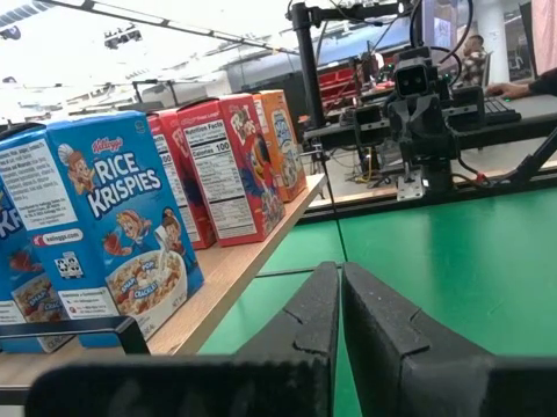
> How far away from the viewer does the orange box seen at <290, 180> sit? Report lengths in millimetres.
431 millimeters
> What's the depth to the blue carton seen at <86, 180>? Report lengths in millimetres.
184 millimeters
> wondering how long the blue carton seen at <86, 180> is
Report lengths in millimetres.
118 millimeters
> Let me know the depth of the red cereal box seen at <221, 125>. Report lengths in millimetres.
289 millimeters
